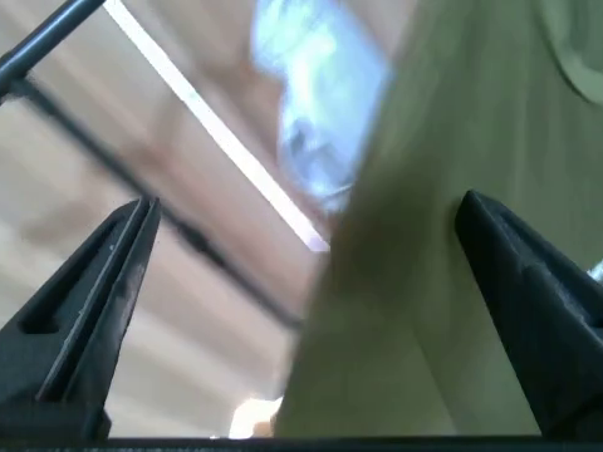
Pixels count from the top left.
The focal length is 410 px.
**Question:** Between the point at (249, 399) and the point at (173, 350), which is further from where the shot was taken?
**Answer:** point at (249, 399)

**Question:** Between the point at (260, 369) and the point at (393, 29), which is further from where the shot was taken?
**Answer:** point at (260, 369)

**Question:** how far is the point at (173, 350) from the point at (161, 301) in real life
Measure in centimetres.
**Answer:** 16.6

**Question:** What depth does the camera see the point at (180, 315) at in centimetres?
**Answer:** 97.9

**Question:** What depth does the camera see the point at (143, 399) at in centimetres?
**Answer:** 103.7

